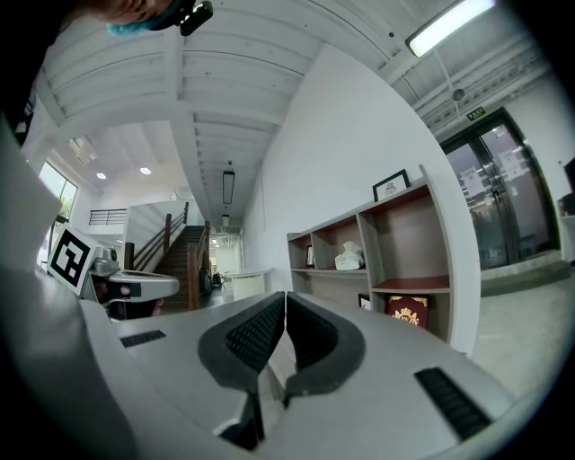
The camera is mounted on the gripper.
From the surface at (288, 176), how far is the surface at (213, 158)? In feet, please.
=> 5.3 ft.
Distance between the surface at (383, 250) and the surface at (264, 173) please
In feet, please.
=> 6.8 ft.
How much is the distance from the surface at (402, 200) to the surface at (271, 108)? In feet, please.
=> 5.4 ft.
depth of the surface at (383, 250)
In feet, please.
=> 1.5 ft.
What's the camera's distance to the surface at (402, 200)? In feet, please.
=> 1.2 ft.
